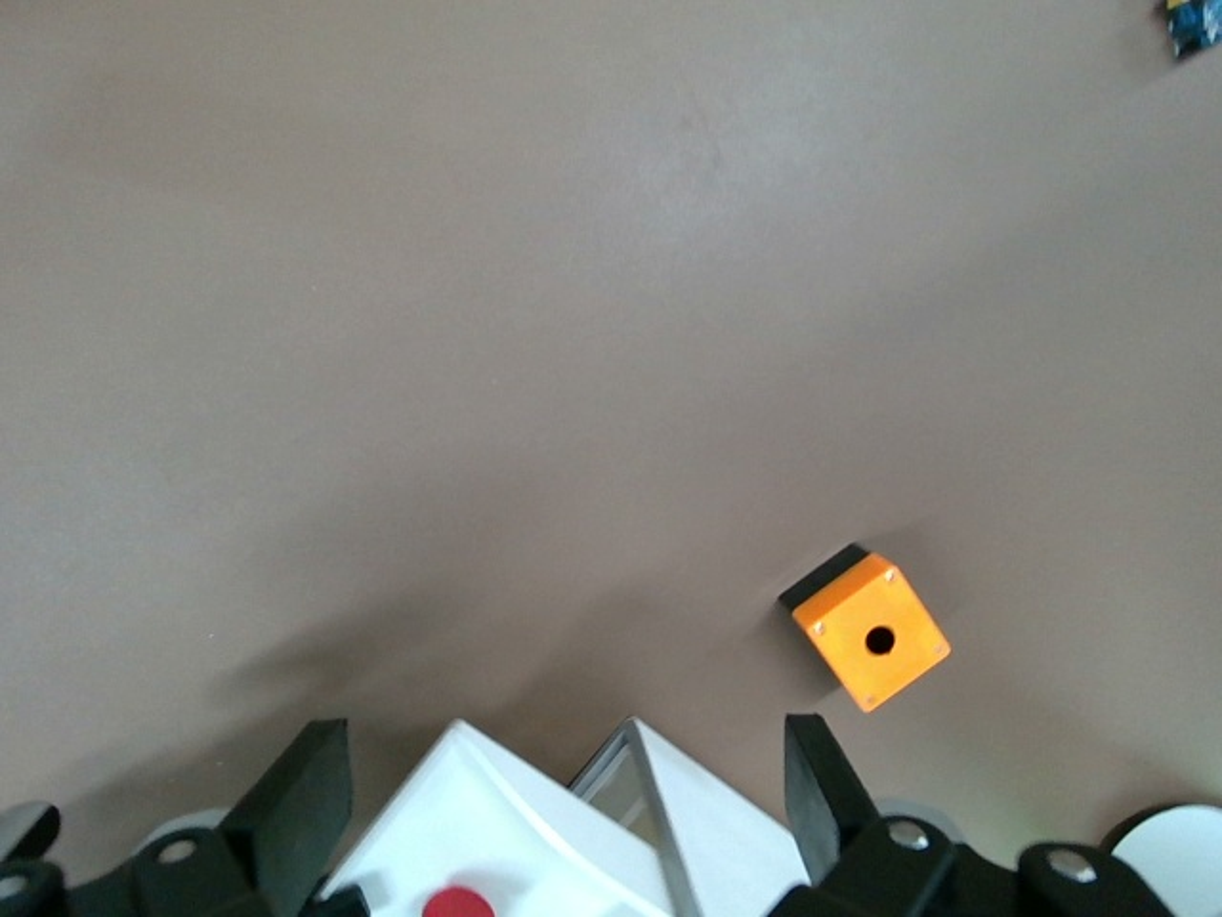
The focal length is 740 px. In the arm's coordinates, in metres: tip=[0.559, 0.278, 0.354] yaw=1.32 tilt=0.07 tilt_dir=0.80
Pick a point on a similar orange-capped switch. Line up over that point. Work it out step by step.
Similar orange-capped switch: pixel (854, 606)
Spot straight below the gripper: (563, 470)
Gap right in the picture ≈ 0.189 m
Gap up in the picture ≈ -0.085 m
Picture right, in the arm's axes = (cos(yaw), sin(yaw)) = (cos(1.32), sin(1.32)) = (0.248, 0.969)
Picture up, in the arm's axes = (-sin(yaw), cos(yaw)) = (-0.969, 0.248)
Move = gap right × picture right + gap up × picture up = 0.189 × (0.248, 0.969) + (-0.085) × (-0.969, 0.248) = (0.129, 0.162) m
Goal = tip + move = (0.559, 0.278) + (0.129, 0.162) = (0.688, 0.440) m
Length of the move = √(0.129² + 0.162²) = 0.207 m
Already lined up (within 0.02 m)? 0.207 ≥ 0.02, so no
